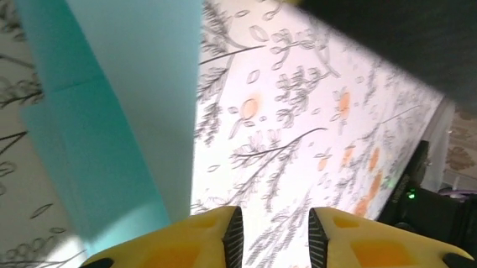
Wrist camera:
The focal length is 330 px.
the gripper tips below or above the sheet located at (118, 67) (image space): below
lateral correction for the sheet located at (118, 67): left
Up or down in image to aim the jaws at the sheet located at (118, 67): up
